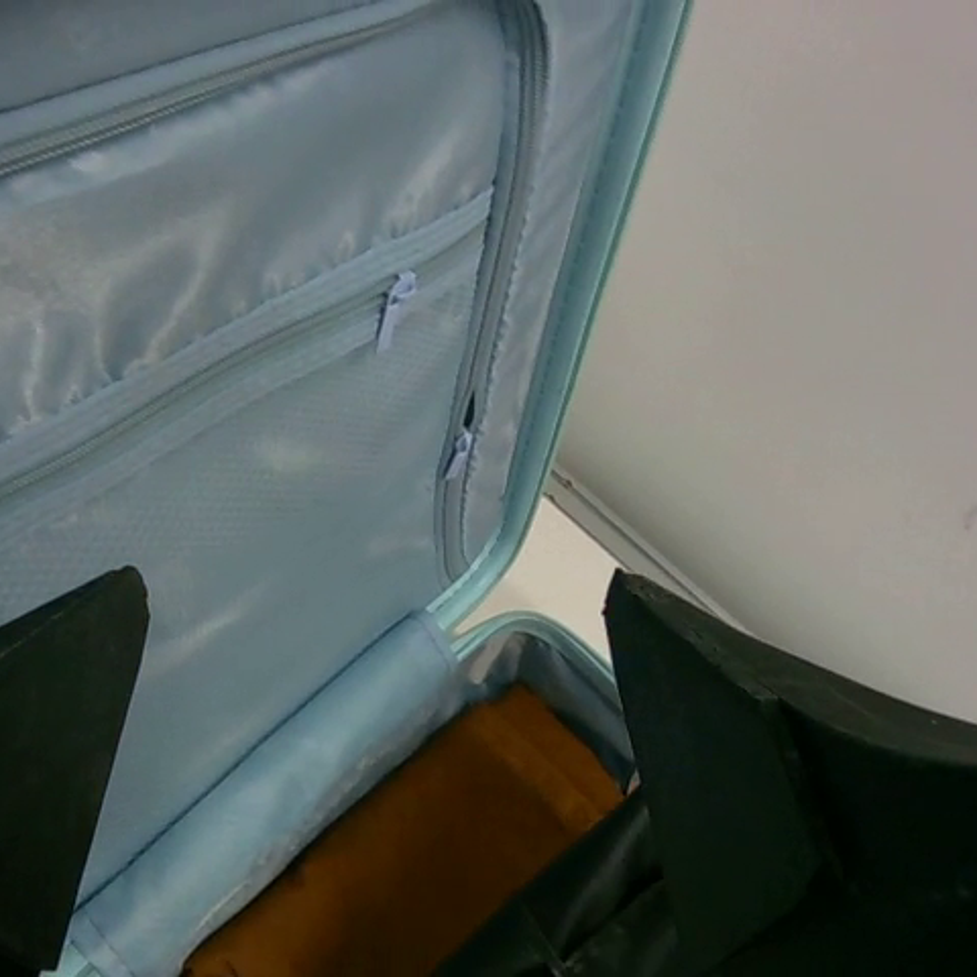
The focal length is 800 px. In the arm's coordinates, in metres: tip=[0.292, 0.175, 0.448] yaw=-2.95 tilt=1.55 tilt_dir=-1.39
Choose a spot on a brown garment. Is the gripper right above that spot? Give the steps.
Brown garment: at (391, 890)
Spot straight below the gripper: (212, 948)
Error right in the image ~ 0.101 m
Error up in the image ~ 0.032 m
Image right, in the arm's axes = (cos(yaw), sin(yaw)) = (cos(-2.95), sin(-2.95)) = (-0.982, -0.190)
Image up, in the arm's axes = (-sin(yaw), cos(yaw)) = (0.190, -0.982)
Move = error right * image right + error up * image up = 0.101 * (-0.982, -0.190) + 0.032 * (0.190, -0.982) = (-0.093, -0.051) m
Goal = tip + move = (0.292, 0.175) + (-0.093, -0.051) = (0.199, 0.124) m
Length of the move = sqrt((-0.093)**2 + (-0.051)**2) = 0.106 m
Lined up (within 0.02 m)? 0.106 >= 0.02, so no
